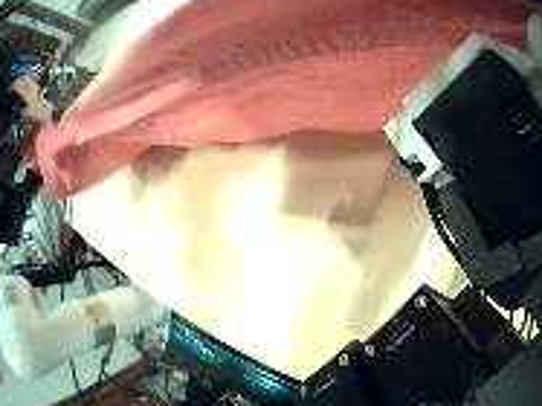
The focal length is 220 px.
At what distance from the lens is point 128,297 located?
347mm

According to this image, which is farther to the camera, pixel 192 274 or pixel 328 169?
pixel 192 274

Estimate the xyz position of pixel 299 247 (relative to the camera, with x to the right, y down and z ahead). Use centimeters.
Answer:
(3.5, 5.4, 25.7)

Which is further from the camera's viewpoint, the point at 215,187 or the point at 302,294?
the point at 215,187

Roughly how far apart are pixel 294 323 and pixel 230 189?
0.196 m

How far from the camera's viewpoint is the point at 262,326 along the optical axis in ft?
0.883

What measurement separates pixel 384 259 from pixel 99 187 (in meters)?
0.584

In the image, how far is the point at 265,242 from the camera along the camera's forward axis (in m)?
0.274

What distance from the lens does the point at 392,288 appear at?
0.212 m

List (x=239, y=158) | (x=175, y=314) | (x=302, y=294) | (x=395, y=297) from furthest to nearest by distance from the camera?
(x=175, y=314) → (x=239, y=158) → (x=302, y=294) → (x=395, y=297)

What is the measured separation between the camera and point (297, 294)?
25.4 centimetres

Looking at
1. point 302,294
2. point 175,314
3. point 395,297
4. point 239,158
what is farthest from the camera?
point 175,314

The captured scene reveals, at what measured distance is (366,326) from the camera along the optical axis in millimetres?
219

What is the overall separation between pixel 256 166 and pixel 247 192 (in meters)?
0.036

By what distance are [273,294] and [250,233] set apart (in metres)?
0.085

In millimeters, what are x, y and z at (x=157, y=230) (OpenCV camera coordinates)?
(-195, 45, 351)

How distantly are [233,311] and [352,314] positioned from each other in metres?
0.164

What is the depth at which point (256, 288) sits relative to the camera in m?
0.276

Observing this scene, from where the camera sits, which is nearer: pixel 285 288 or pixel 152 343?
pixel 285 288

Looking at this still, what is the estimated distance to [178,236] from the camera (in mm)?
332

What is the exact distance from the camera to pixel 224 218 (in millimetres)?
300

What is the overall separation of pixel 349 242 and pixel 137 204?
37.1 centimetres

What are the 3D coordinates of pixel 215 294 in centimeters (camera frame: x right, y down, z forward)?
(-8.2, 13.3, 30.0)
